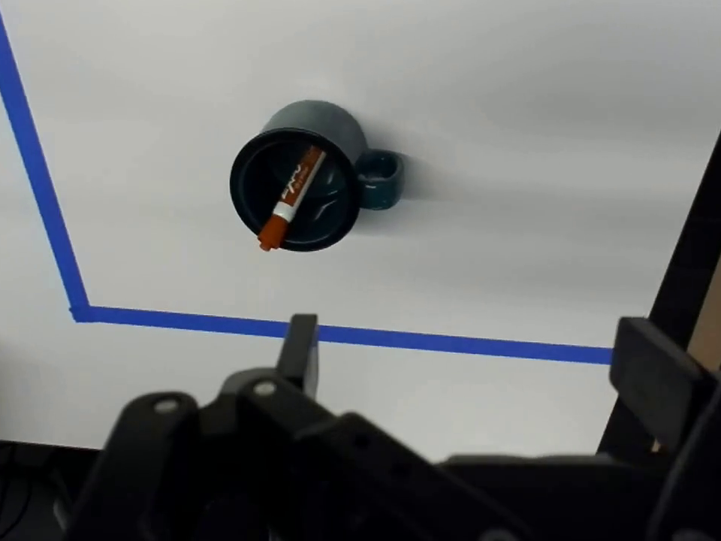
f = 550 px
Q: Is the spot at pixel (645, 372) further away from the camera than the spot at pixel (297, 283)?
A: No.
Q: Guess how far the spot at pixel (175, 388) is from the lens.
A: 27.6 inches.
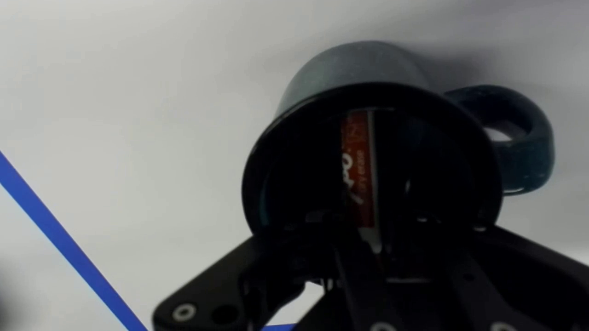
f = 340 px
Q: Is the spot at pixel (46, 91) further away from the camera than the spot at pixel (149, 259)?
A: No.
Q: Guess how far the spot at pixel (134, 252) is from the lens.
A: 12.1 inches.
